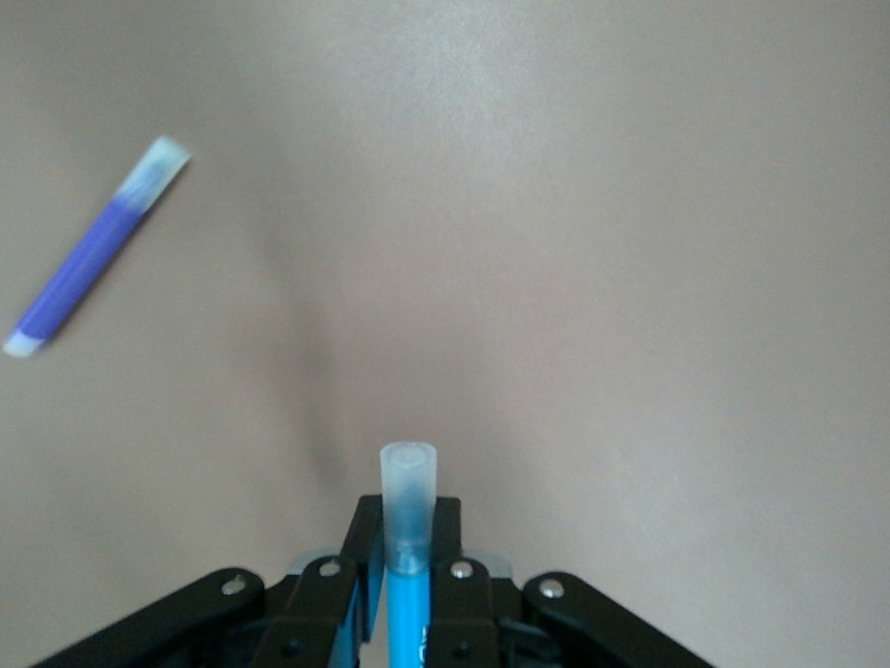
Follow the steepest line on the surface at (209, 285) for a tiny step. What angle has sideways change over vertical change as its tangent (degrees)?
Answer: 90°
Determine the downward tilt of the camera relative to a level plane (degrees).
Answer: 80°
